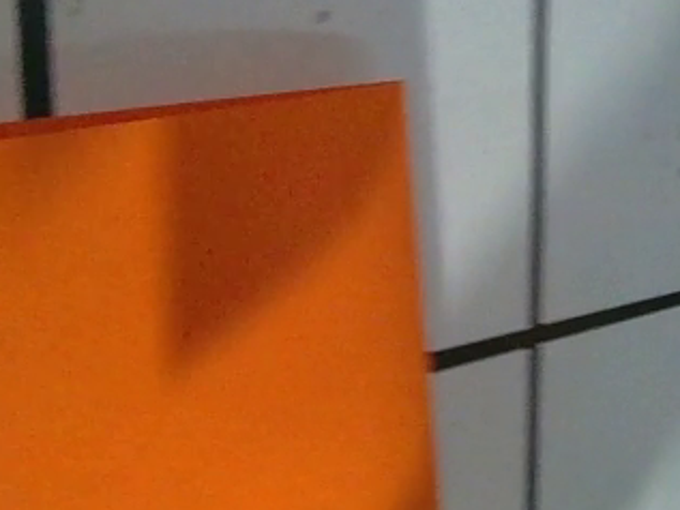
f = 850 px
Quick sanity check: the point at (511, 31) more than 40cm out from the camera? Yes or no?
no
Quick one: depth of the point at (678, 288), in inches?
8.3in
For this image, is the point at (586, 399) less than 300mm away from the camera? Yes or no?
yes
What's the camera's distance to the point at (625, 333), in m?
0.195m
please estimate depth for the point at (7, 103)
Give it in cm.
9.6cm
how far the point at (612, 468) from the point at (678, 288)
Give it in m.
0.049m
